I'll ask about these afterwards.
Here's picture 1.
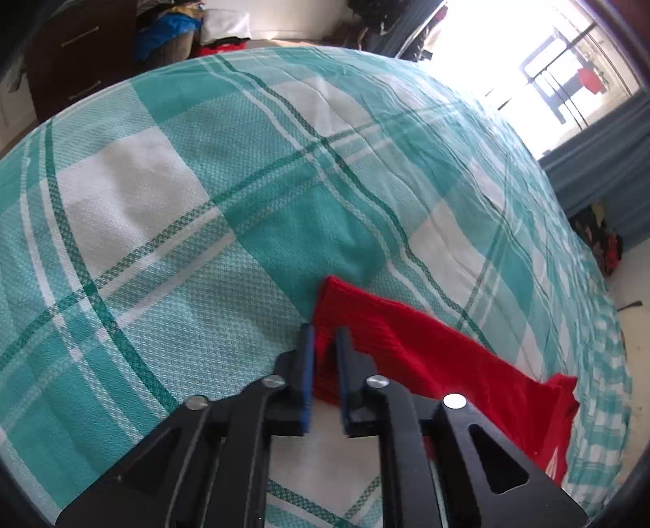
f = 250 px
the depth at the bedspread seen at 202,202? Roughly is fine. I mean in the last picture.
0.11 m

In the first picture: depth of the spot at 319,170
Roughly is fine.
0.15 m

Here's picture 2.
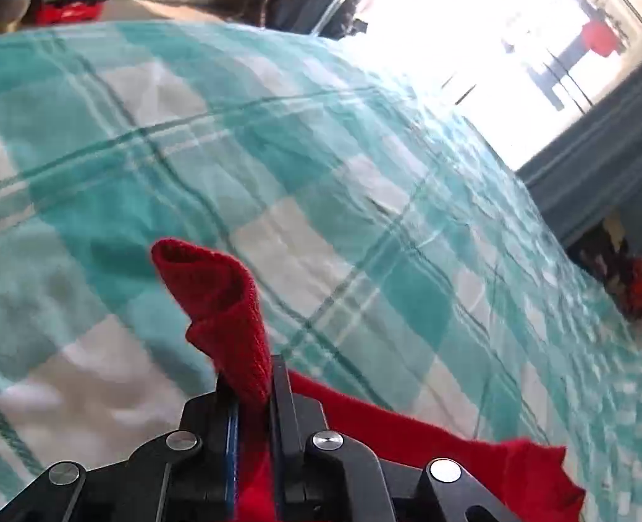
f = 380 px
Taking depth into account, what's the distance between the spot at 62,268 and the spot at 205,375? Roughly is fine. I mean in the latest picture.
0.09 m

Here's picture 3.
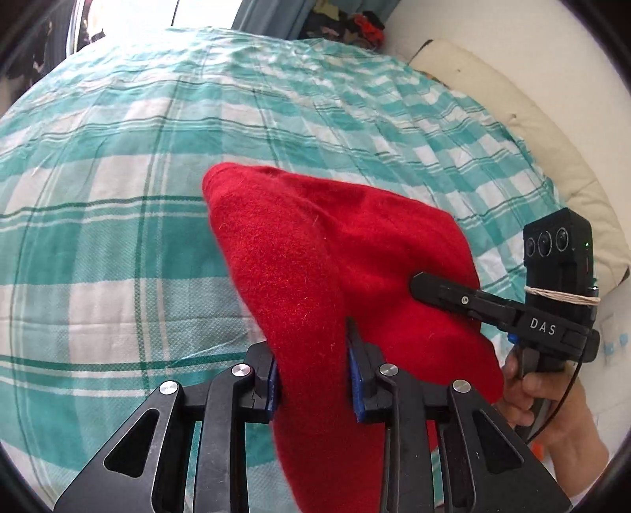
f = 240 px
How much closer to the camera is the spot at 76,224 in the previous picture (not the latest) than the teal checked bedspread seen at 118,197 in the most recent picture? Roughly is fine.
0.03 m

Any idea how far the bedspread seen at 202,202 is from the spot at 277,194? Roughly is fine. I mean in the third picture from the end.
0.04 m

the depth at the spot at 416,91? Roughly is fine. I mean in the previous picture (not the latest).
0.98 m

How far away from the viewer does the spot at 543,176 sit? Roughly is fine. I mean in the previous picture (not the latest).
1.96 m

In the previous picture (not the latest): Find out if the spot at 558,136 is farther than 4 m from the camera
nope

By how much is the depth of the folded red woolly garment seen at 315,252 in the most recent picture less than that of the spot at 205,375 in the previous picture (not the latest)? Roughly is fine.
0.05 m

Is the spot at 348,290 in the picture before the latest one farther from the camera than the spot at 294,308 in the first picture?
yep

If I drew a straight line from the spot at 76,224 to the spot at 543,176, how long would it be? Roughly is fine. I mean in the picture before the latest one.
2.37 m

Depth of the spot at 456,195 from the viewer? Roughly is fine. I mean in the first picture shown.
0.22 m

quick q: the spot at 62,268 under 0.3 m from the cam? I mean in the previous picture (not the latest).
yep

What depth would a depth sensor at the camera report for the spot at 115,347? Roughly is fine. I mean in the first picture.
0.07 m

